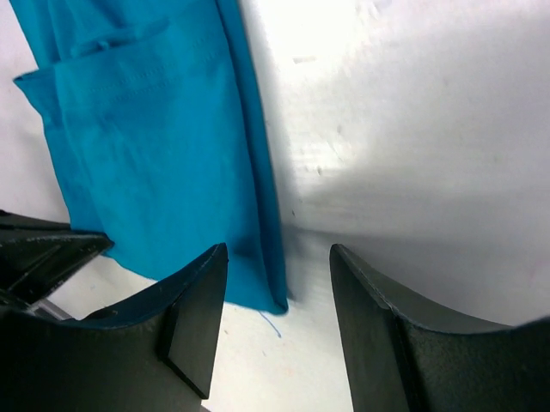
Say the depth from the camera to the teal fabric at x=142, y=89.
roughly 0.174 m
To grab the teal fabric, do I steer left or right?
left
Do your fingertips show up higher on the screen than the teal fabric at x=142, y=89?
no
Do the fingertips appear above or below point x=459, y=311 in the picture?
above
